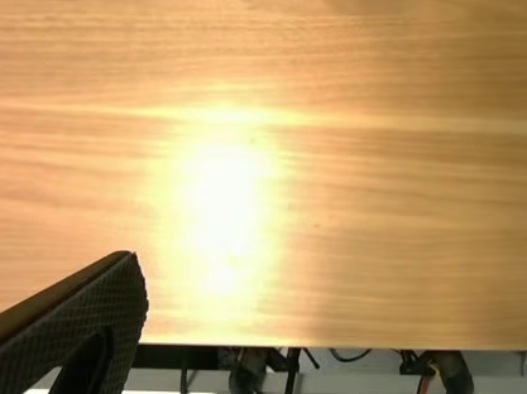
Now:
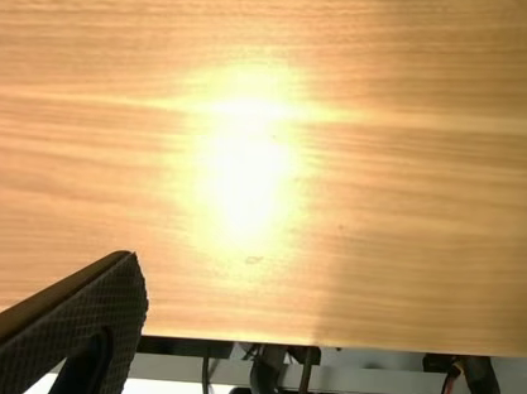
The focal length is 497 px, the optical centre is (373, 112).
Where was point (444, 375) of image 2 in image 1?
[419, 376]
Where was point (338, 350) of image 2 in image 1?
[312, 357]
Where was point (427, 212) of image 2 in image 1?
[397, 209]
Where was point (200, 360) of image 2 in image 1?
[178, 371]
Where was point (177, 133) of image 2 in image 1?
[161, 139]
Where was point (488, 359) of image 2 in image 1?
[460, 353]
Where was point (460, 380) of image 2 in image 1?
[435, 380]
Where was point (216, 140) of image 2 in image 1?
[198, 145]
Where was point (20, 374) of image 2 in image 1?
on the gripper
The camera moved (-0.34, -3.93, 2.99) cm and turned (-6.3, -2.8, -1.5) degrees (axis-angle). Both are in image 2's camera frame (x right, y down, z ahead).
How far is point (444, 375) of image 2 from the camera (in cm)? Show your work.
Same point in image 1: (419, 376)
Lens distortion: small
Corrected for the turn = (419, 376) rotated by (6.3, 2.8, 1.5) degrees = (435, 312)
Disparity in y = 312 - 375 = -63 px
Pixels from centre = 312 - 112 = 200 px
Depth = (focal length * move down - pixels from centre * move ahead) / disparity = (497 * (-3.93) - 200 * 2.99) / (-63) = (-1953.21 - 598) / (-63) = -2551.21 / (-63) = 40.5 cm
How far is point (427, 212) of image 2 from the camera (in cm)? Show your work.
Same point in image 1: (397, 209)
Lens distortion: small
Corrected for the turn = (397, 209) rotated by (6.3, 2.8, 1.5) degrees = (419, 154)
Disparity in y = 154 - 212 = -58 px
Pixels from centre = 154 - 112 = 42 px
Depth = (focal length * move down - pixels from centre * move ahead) / disparity = (497 * (-3.93) - 42 * 2.99) / (-58) = (-1953.21 - 125.58) / (-58) = -2078.79 / (-58) = 35.8 cm
